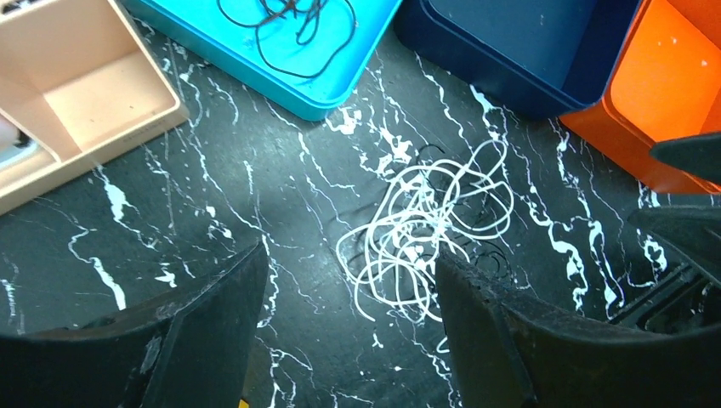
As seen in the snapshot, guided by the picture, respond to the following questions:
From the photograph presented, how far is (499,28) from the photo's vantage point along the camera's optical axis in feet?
1.138

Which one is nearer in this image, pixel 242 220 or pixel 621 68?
pixel 242 220

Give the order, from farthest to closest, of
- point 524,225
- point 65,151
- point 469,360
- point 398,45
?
1. point 524,225
2. point 398,45
3. point 65,151
4. point 469,360

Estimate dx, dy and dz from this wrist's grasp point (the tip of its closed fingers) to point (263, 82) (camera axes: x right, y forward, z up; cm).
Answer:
(-6.3, 11.6, 10.9)

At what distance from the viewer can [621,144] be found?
35.3 centimetres

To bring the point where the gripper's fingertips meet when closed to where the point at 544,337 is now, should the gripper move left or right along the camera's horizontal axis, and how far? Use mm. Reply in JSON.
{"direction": "right", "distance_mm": 36}

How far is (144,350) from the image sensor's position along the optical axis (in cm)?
6.3

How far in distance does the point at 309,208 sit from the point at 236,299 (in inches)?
8.00

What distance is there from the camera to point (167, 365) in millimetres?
71

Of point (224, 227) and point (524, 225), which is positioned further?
point (524, 225)

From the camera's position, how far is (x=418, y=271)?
1.117 ft

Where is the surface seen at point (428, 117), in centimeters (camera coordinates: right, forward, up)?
(6.9, 33.6, 8.2)

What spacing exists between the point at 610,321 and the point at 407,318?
0.243 m

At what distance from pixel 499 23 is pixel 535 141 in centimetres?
11.9

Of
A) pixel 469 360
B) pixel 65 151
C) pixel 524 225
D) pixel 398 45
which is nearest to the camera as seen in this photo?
pixel 469 360

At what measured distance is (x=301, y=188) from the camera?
0.310 m

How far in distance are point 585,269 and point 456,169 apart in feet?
0.616

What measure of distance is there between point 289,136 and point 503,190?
212 mm

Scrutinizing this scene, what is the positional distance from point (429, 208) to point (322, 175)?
0.104m

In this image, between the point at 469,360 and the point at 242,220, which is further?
the point at 242,220

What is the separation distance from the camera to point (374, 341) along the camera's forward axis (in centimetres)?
33.3

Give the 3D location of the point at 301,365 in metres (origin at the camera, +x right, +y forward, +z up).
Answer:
(-0.046, 0.318, -0.137)

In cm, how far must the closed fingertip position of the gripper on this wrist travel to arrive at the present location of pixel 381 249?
18.4

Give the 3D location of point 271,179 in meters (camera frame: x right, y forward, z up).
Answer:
(-0.068, 0.304, 0.023)

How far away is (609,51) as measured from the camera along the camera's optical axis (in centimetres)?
32.5

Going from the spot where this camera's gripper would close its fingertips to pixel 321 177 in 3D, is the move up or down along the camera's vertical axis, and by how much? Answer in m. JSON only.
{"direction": "up", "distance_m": 0.044}

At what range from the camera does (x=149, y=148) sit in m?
0.280
